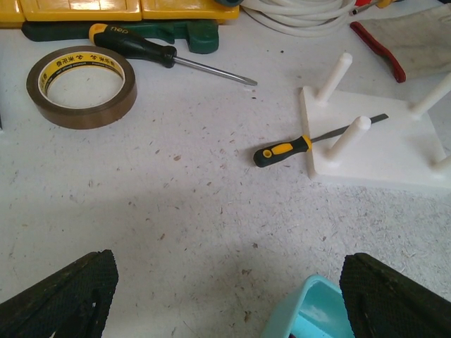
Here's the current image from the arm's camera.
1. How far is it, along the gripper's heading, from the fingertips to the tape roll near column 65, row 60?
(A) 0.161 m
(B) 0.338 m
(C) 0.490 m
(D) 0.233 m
D
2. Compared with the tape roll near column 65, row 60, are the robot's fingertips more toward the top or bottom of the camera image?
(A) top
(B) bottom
B
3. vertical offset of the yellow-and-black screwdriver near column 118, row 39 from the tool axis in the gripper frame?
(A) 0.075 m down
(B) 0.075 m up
B
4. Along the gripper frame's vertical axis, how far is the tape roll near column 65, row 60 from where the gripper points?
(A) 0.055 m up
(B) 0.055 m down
A
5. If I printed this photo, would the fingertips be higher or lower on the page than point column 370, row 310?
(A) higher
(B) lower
A
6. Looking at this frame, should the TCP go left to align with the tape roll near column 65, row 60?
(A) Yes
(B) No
A
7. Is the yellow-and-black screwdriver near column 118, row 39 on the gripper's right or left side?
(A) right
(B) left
B
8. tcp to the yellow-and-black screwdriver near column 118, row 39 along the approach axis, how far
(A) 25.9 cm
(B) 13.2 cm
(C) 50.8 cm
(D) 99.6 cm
A
